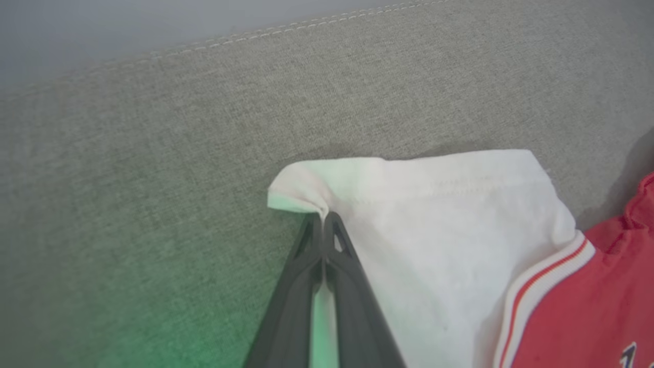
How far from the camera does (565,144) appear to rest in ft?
0.55

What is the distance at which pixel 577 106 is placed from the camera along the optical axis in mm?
173

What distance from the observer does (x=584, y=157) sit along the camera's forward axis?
0.568ft

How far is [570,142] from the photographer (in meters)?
0.17

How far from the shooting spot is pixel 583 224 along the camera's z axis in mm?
163
